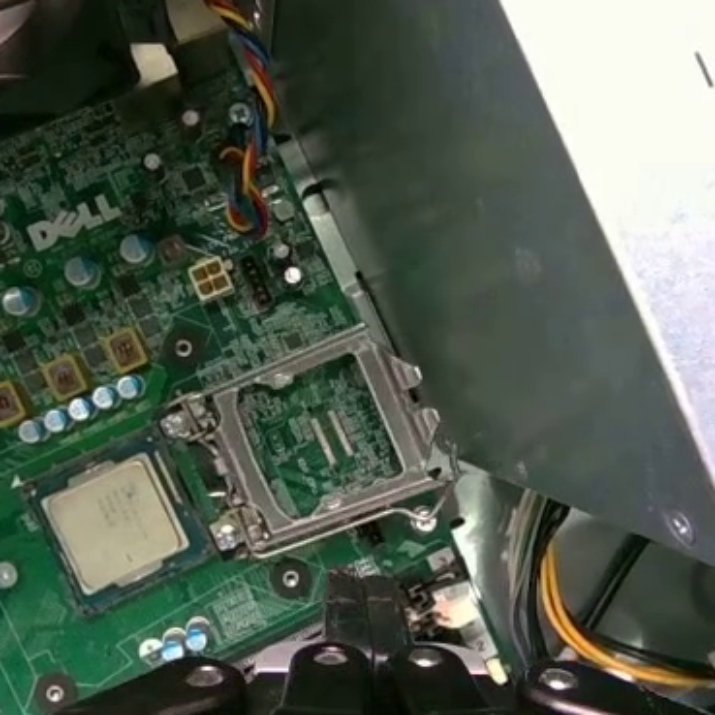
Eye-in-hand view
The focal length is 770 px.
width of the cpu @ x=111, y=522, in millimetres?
33 millimetres
